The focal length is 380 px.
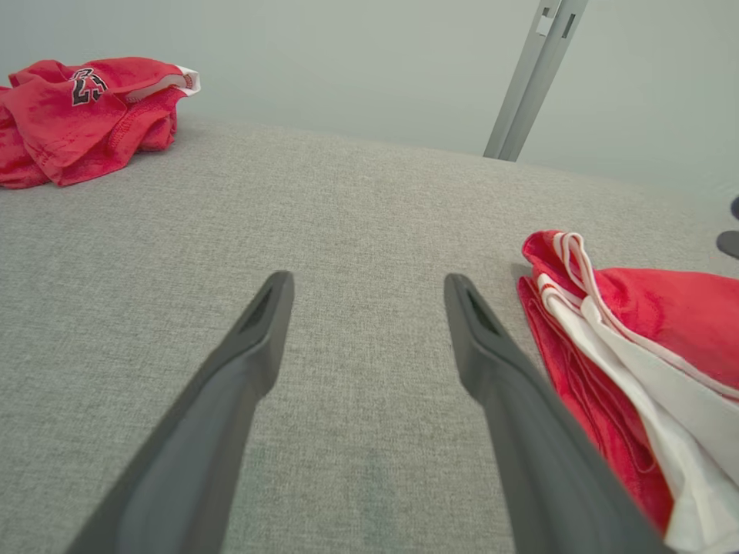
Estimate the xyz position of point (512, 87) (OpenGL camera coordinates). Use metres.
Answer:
(0.252, 0.336, -0.653)

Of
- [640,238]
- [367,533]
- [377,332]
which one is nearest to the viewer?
[367,533]

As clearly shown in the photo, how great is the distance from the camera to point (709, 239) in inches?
13.88

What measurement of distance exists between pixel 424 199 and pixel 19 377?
10.94 inches

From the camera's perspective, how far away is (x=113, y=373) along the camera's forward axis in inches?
6.43

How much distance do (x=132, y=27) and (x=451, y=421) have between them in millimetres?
767

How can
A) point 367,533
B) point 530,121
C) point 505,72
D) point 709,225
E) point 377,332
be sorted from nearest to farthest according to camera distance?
point 367,533 < point 377,332 < point 709,225 < point 505,72 < point 530,121

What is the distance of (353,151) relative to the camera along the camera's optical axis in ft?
1.218

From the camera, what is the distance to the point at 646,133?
2.315 ft

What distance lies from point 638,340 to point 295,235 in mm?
202

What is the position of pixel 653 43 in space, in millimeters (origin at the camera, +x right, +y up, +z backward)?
(473, 388, -604)

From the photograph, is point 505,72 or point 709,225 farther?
point 505,72

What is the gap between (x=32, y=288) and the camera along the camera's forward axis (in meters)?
0.186

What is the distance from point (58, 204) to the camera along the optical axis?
0.781 ft

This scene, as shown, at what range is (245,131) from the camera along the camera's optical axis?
373 millimetres

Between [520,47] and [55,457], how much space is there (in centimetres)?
75.0

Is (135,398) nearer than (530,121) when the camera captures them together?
Yes

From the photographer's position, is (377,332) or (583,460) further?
(377,332)

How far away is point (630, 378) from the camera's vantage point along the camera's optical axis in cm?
17.9

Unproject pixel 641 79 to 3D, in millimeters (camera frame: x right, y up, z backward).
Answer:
(475, 345, -641)

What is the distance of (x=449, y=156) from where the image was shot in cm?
41.4

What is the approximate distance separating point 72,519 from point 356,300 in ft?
0.501

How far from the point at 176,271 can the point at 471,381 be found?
0.184m
